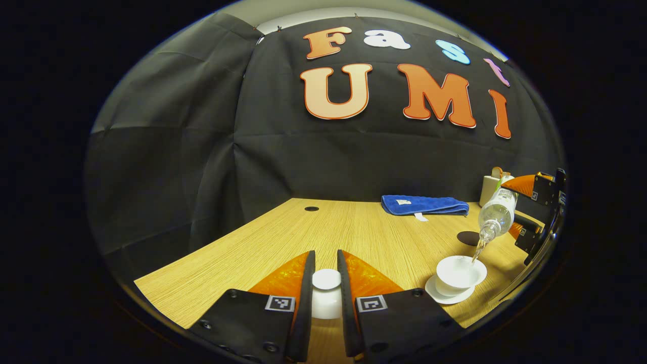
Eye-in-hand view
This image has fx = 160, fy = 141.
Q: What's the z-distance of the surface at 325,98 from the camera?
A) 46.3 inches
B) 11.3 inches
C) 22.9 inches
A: C
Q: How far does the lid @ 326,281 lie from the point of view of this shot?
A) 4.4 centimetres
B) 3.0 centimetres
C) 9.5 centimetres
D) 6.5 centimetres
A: C
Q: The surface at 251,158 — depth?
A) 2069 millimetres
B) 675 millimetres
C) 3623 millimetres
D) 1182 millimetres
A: B
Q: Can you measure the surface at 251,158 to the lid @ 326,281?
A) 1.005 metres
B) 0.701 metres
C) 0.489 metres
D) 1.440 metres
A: B
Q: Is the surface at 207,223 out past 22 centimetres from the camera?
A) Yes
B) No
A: A
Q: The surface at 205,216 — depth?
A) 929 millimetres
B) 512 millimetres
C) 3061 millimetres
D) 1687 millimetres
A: B
